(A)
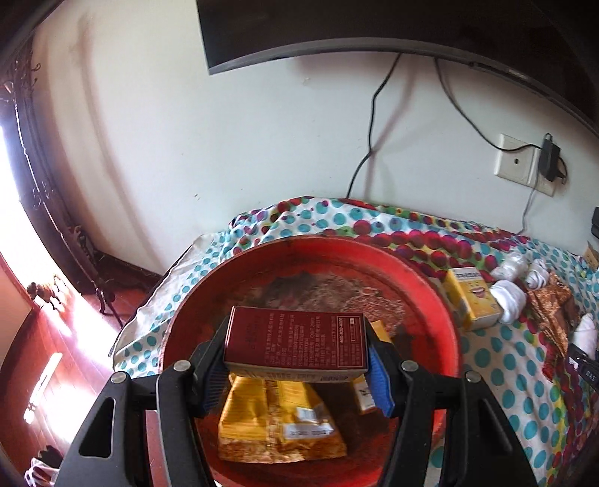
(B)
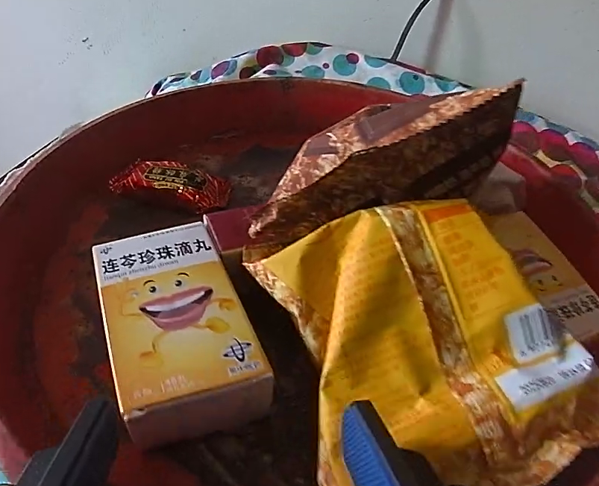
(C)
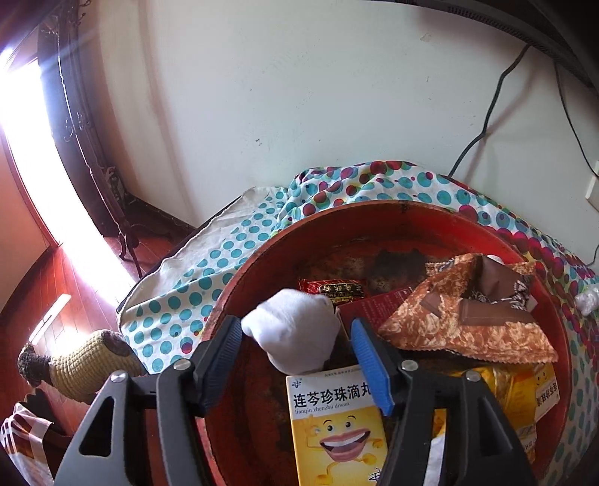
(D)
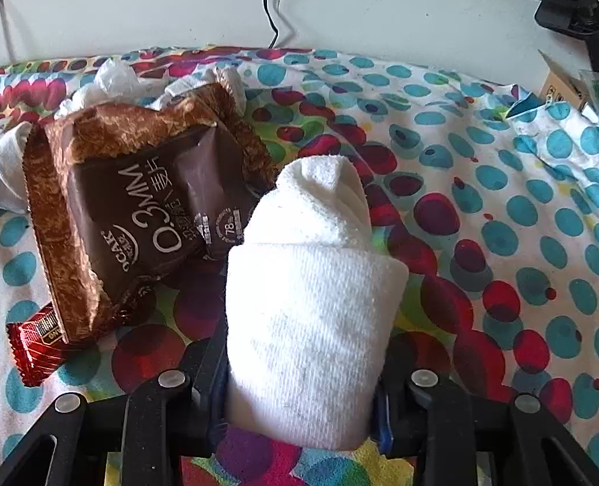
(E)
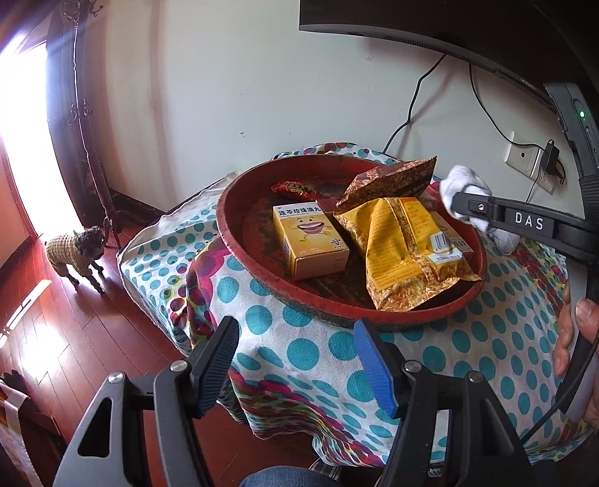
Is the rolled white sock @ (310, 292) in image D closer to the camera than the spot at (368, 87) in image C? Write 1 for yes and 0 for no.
1
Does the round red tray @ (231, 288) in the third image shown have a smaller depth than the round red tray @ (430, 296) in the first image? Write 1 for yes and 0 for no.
1
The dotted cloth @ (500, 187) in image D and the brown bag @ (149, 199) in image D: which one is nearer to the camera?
the brown bag
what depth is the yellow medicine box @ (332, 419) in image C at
4.0 inches
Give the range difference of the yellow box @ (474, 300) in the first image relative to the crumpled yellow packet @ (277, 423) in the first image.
2.3 inches
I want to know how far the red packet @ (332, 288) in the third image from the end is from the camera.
6.9 inches
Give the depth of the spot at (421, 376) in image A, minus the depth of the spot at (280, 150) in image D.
-6.0 inches
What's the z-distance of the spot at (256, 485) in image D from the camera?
4.1 inches
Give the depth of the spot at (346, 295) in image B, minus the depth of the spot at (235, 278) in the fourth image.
2.3 inches
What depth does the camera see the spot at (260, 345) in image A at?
3.5 inches
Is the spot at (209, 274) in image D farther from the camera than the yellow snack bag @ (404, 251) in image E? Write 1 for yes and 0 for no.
0
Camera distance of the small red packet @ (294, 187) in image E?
12.0 inches
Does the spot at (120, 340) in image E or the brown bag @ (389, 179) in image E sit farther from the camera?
the spot at (120, 340) in image E
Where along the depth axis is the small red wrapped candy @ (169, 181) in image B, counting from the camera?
9.6 inches
